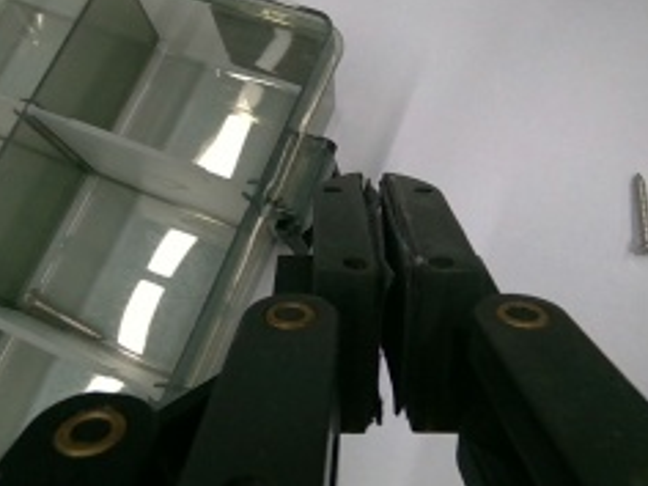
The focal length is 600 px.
Of the two, the box @ (26, 171) and point (341, 171), the one nearest the camera is the box @ (26, 171).
The 3D distance between the box @ (26, 171) and point (586, 168) comes to 15.8 centimeters.
The straight-line distance between point (534, 292) and the screw @ (643, 207) is 4.1 centimeters.
